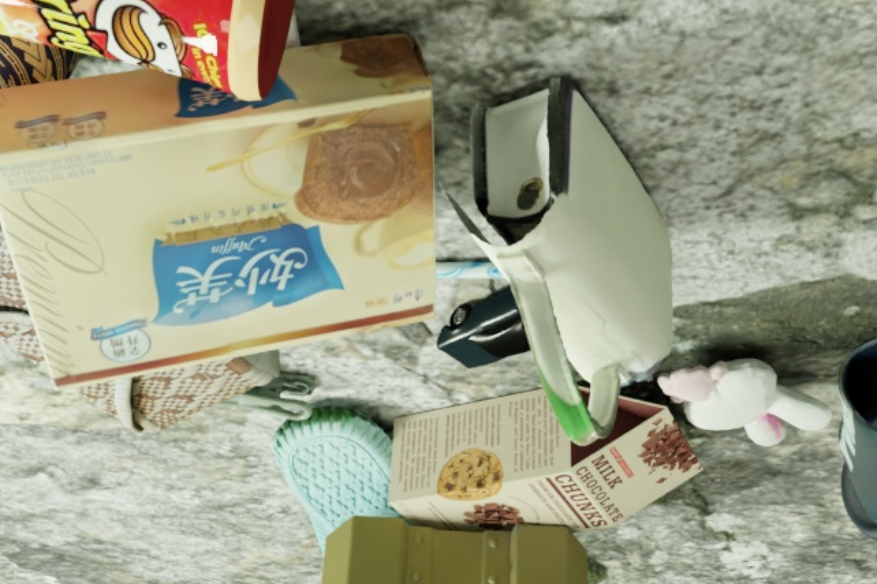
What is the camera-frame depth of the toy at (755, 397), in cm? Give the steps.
Edges: (660, 376), (828, 424)
True size across the line of sight: about 12.0 cm
Apparent size = sqrt((828 - 660)^2 + (424 - 376)^2) = 175 px
Focal length: about 1250 px
Distance from the camera = focal length * true size / apparent size = 1250 * 12.0 / 175 = 85.7 cm
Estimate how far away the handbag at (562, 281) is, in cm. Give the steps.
Edges: (499, 95), (639, 379)
True size across the line of sight: about 16.4 cm
Apparent size = sqrt((639 - 499)^2 + (379 - 95)^2) = 317 px
Distance from the camera = focal length * true size / apparent size = 1250 * 16.4 / 317 = 64.7 cm
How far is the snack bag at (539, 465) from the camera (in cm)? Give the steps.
Edges: (391, 456), (699, 461)
True size across the line of sight: about 22.4 cm
Apparent size = sqrt((699 - 391)^2 + (461 - 456)^2) = 308 px
Distance from the camera = focal length * true size / apparent size = 1250 * 22.4 / 308 = 90.9 cm
